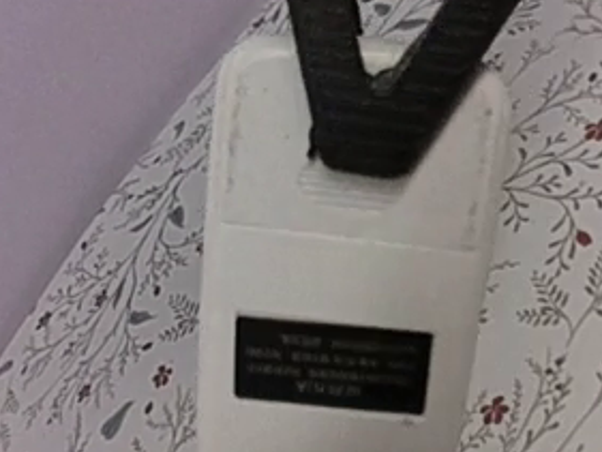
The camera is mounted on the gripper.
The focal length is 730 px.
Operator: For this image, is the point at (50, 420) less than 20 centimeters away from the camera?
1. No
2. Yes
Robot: 1
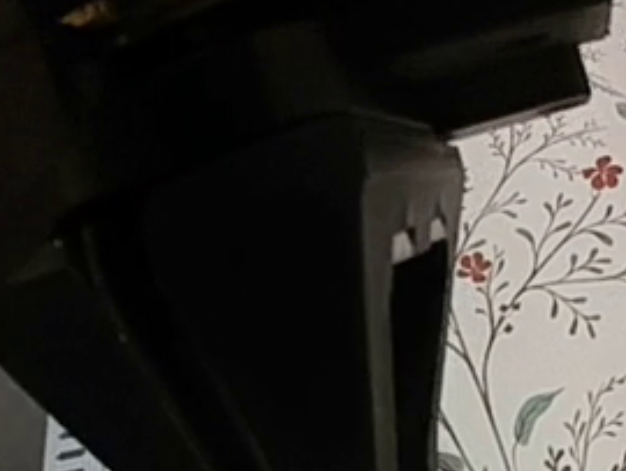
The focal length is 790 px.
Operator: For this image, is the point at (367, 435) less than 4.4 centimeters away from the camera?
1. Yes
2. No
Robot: 2
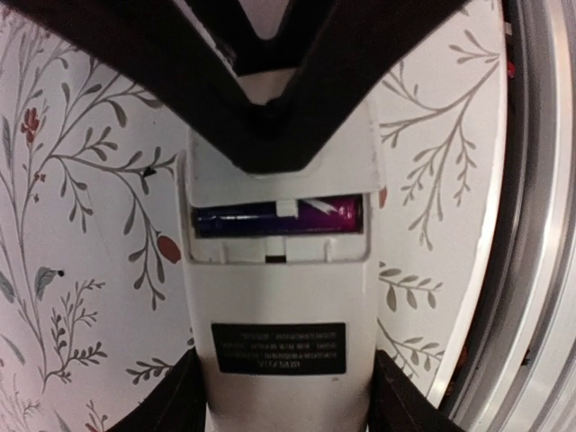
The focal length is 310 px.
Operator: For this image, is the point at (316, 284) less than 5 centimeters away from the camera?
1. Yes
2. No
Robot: 2
